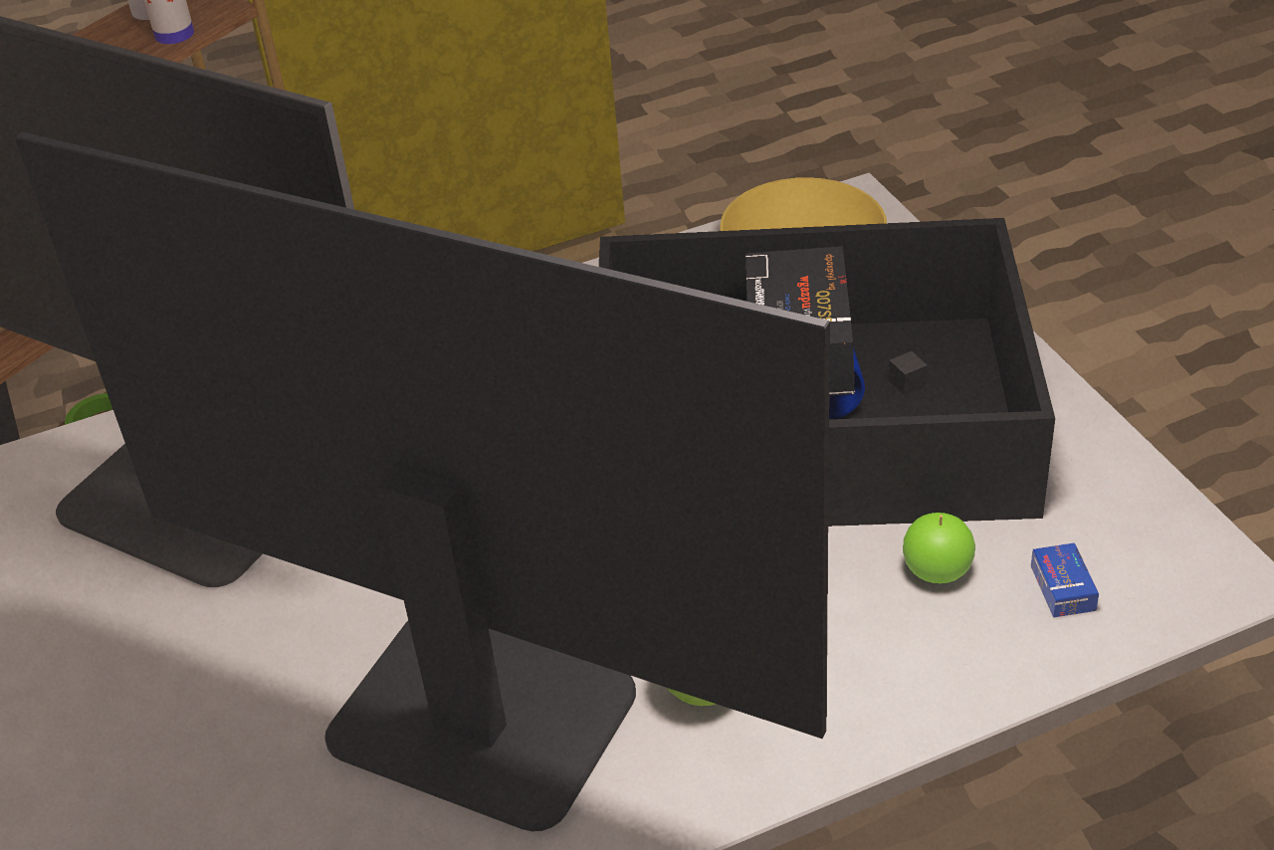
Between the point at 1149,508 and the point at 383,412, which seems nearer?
the point at 383,412

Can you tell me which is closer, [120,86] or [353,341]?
[353,341]

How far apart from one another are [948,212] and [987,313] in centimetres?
143.6

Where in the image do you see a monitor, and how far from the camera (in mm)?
(467, 462), 1184 mm

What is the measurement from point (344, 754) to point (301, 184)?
46.0 cm

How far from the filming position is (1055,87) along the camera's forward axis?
3431 millimetres

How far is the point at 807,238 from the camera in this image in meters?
1.679

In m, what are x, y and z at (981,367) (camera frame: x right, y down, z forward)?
(0.342, -0.057, 1.684)

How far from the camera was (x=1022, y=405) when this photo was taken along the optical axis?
1.549 m

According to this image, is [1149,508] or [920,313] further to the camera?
[920,313]

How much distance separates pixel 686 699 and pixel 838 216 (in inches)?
27.50

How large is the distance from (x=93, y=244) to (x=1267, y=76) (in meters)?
2.804

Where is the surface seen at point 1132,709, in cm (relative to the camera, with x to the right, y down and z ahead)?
(65.7, 37.7, 224.9)

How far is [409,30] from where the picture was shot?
2.753m

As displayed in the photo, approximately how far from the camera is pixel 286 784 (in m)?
1.361

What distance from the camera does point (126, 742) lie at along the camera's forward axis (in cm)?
140.6

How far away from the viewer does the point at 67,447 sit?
169.3 centimetres

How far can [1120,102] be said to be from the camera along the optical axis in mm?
3372
